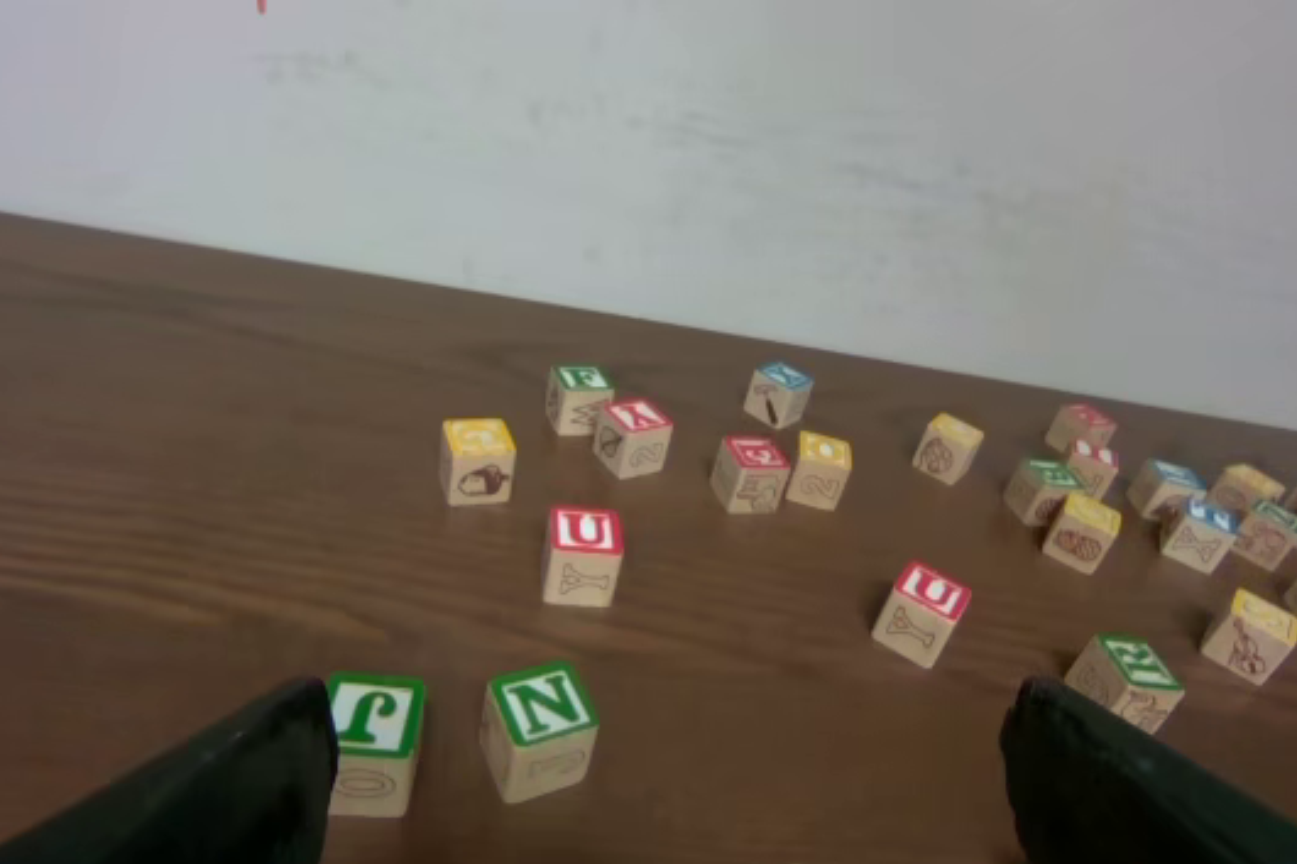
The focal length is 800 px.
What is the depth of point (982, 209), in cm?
60.0
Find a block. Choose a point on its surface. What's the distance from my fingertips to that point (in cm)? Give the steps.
Where the fingertips would meet: pixel (655, 724), depth ≈ 9.5 cm
Block: pixel (542, 718), depth ≈ 25.5 cm
Forward = object depth - fingertip depth = 25.5 - 9.5 = 16.0 cm
Right of the fingertips ≈ -3.8 cm
Down from the fingertips ≈ 5.5 cm
Total distance = √(forward² + right² + down²) = √(16.0² + (-3.8)² + 5.5²) = 17.3 cm
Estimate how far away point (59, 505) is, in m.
0.329
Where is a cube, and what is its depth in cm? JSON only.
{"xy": [1117, 674], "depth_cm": 33.8}
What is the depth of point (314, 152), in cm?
54.2
